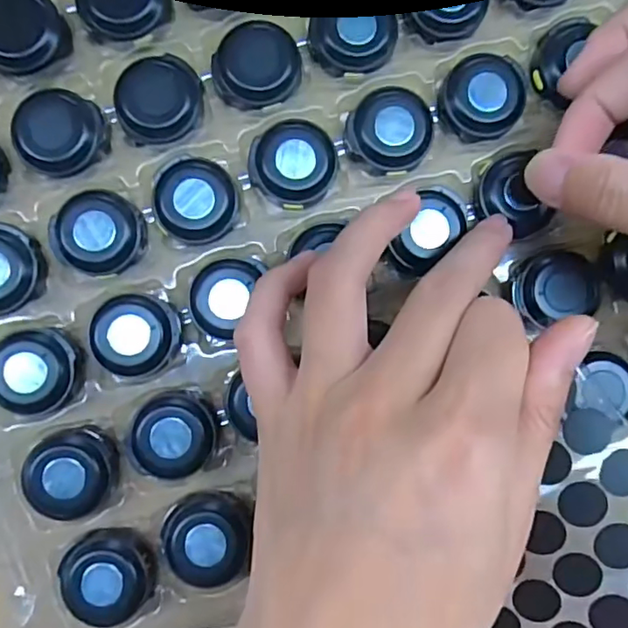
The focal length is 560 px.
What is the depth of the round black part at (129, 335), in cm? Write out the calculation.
Endpoints: (89, 335), (180, 335)
Real size ≈ 3.1 cm
Size in the image = 180 − 89 = 91 px
Depth = focal length × real size / size in the image = 560 × 3.1 / 91 = 19.1 cm
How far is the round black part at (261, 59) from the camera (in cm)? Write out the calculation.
Endpoints: (211, 64), (301, 64)
Real size ≈ 3.2 cm
Size in the image = 301 − 211 = 90 px
Depth = focal length × real size / size in the image = 560 × 3.2 / 90 = 19.9 cm
